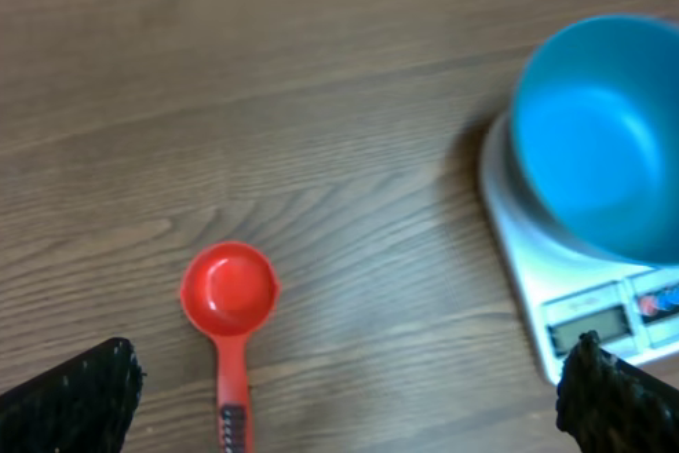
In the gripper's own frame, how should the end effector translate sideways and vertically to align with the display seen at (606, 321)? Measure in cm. right: 18.2, down: 14.7
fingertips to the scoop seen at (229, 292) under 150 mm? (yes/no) No.
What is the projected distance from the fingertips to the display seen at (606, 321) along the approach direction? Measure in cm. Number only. 18.5
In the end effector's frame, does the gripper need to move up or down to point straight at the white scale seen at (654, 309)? down
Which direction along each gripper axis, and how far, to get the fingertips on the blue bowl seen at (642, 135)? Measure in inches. right: 8.5, down: 1.1, forward: 10.2
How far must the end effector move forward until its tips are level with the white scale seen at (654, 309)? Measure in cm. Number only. 19.4
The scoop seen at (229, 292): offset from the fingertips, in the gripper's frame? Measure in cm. left: 8.9, down: 11.7, forward: 18.0
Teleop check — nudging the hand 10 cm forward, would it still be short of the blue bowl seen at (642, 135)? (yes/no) Yes.
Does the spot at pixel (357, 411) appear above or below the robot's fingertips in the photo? Below.
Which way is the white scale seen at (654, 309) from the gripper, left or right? right
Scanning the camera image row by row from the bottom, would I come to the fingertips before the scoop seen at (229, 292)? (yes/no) Yes.
